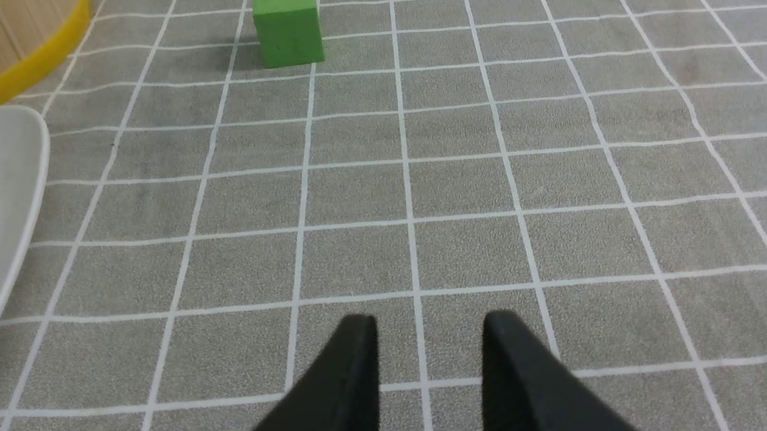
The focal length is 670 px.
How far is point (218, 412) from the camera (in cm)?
23.0
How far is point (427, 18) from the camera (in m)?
0.40
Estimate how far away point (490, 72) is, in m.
0.36
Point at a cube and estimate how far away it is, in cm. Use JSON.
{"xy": [288, 21], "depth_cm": 35.2}
